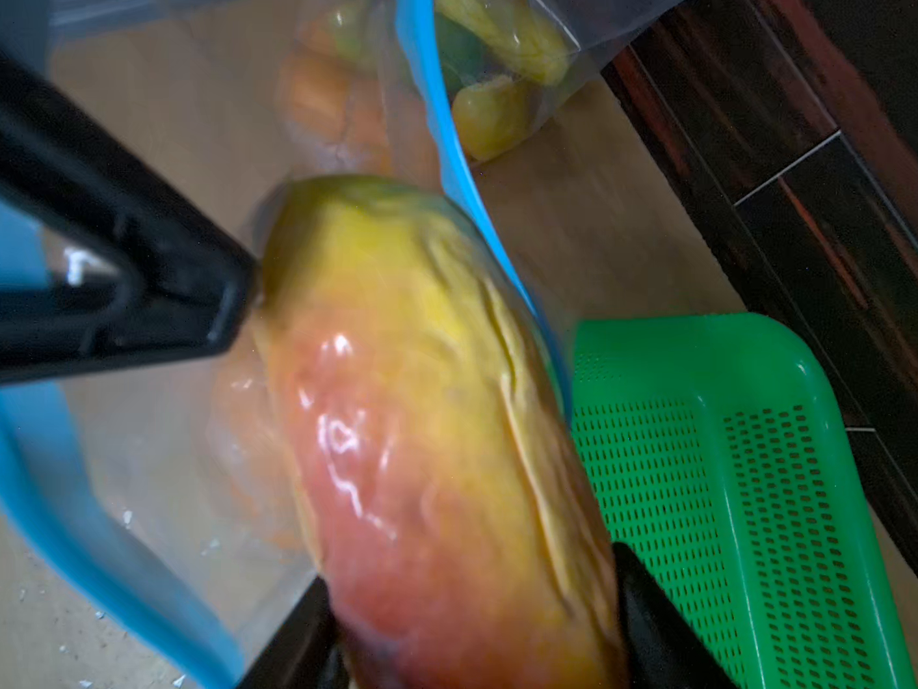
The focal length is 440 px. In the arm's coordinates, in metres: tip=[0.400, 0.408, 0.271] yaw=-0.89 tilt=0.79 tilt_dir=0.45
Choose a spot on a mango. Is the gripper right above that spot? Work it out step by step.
Mango: at (449, 418)
Where the gripper would land: (471, 570)
Gap right in the image ≈ -0.012 m
Gap up in the image ≈ 0.026 m
Image right, in the arm's axes = (cos(yaw), sin(yaw)) = (cos(-0.89), sin(-0.89)) = (0.629, -0.777)
Image up, in the arm's axes = (-sin(yaw), cos(yaw)) = (0.777, 0.629)
Move = gap right * image right + gap up * image up = -0.012 * (0.629, -0.777) + 0.026 * (0.777, 0.629) = (0.013, 0.026) m
New position = tip + move = (0.400, 0.408) + (0.013, 0.026) = (0.413, 0.434) m
Distance to move = sqrt(0.013^2 + 0.026^2) = 0.029 m
Lined up (within 0.02 m)? 0.029 >= 0.02, so no
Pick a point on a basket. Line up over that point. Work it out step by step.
Basket: at (709, 434)
Where the gripper would land: (471, 570)
Gap right in the image ≈ 0.274 m
Gap up in the image ≈ 0.047 m
Image right, in the arm's axes = (cos(yaw), sin(yaw)) = (cos(-0.89), sin(-0.89)) = (0.629, -0.777)
Image up, in the arm's axes = (-sin(yaw), cos(yaw)) = (0.777, 0.629)
Move = gap right * image right + gap up * image up = 0.274 * (0.629, -0.777) + 0.047 * (0.777, 0.629) = (0.209, -0.183) m
New position = tip + move = (0.400, 0.408) + (0.209, -0.183) = (0.609, 0.225) m
Distance to move = sqrt(0.209^2 + (-0.183)^2) = 0.278 m
Already lined up (within 0.02 m)? 0.278 >= 0.02, so no
